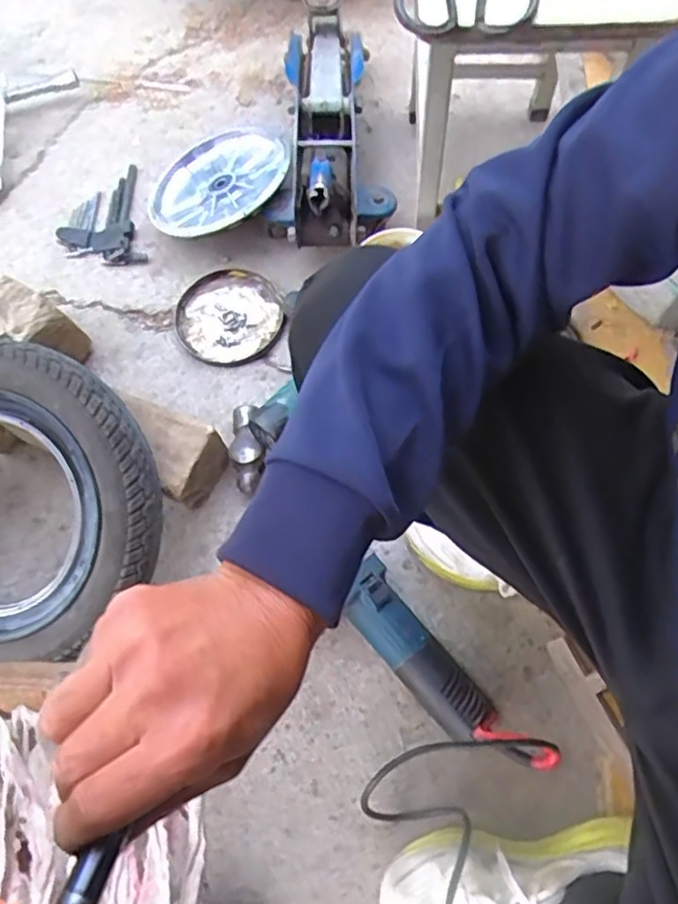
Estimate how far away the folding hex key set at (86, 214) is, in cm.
96.5
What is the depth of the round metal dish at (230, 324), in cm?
90.1
